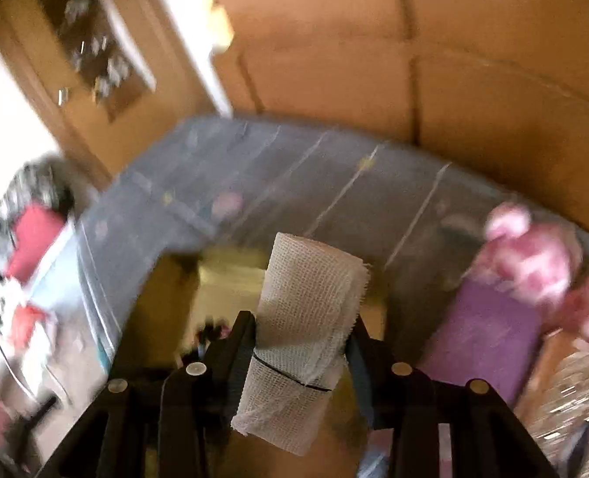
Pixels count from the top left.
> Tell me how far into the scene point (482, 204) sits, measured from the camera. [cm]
26.7 cm.
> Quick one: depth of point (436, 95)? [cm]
It's 28.8 cm away.
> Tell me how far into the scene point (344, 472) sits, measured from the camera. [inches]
The camera is 5.2 in from point (344, 472).
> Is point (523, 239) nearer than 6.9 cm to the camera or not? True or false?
False
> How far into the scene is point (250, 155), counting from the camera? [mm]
Close to 477 mm.
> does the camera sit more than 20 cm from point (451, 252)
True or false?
True
